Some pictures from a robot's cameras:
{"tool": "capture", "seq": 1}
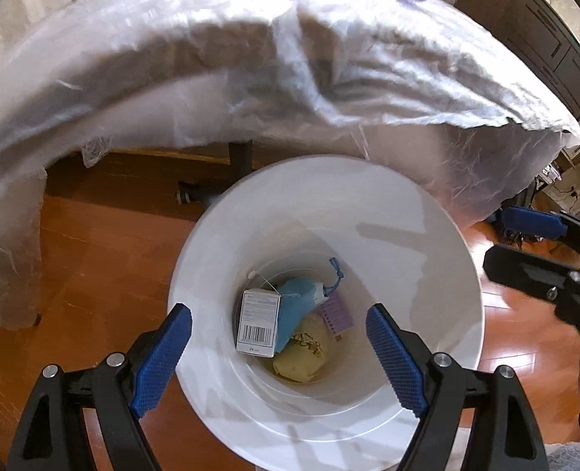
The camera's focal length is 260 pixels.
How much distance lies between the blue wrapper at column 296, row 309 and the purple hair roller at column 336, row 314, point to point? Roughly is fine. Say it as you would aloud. Eight centimetres.
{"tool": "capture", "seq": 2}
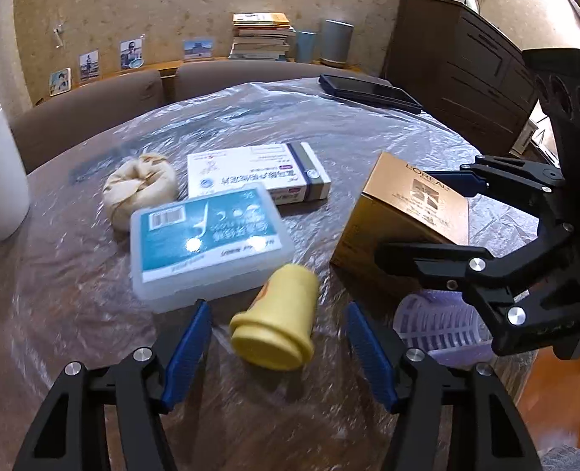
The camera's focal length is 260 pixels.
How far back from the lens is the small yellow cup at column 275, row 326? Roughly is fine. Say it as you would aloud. Nine centimetres.
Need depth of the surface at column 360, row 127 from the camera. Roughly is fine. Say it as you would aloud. Twenty-six centimetres.
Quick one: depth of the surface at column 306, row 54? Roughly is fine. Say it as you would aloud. Ninety-eight centimetres.
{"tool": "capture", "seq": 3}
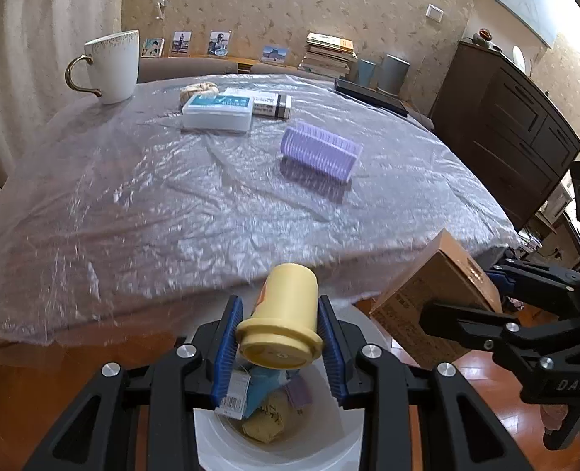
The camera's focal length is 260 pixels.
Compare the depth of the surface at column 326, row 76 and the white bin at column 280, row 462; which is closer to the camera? The white bin at column 280, row 462.
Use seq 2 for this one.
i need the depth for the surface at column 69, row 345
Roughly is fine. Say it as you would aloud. Nine centimetres.
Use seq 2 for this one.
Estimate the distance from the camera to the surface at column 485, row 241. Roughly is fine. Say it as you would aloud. Eighteen centimetres.
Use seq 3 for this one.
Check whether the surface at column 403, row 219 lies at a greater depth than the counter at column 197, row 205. Yes.
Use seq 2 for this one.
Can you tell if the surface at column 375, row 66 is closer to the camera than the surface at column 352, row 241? No.
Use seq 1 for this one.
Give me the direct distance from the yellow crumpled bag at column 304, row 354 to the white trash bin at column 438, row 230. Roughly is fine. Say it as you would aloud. Twenty-five centimetres.
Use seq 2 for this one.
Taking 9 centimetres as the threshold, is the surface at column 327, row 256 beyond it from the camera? Yes.
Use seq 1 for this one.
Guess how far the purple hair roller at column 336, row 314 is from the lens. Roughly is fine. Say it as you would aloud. Thirty-nine centimetres.
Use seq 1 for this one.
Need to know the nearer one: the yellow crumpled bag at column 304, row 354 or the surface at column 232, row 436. The surface at column 232, row 436.
